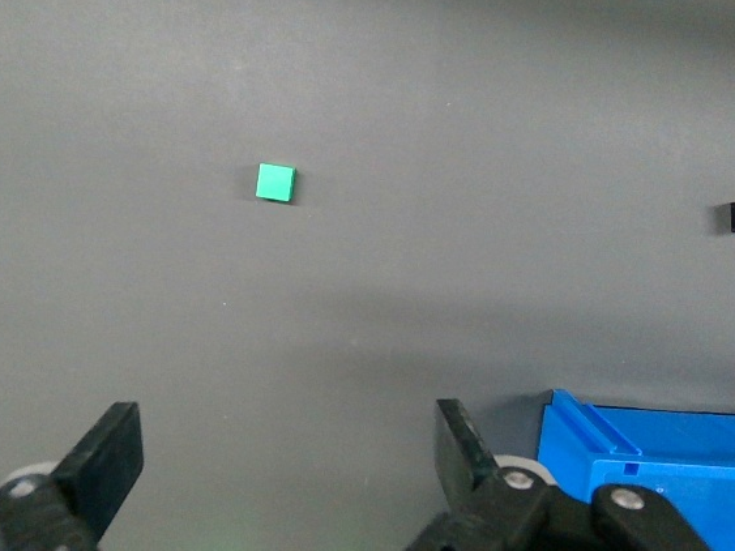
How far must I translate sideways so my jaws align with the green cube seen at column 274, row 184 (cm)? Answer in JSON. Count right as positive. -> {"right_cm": -4.1}
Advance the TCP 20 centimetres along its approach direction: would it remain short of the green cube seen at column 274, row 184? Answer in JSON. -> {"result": true}
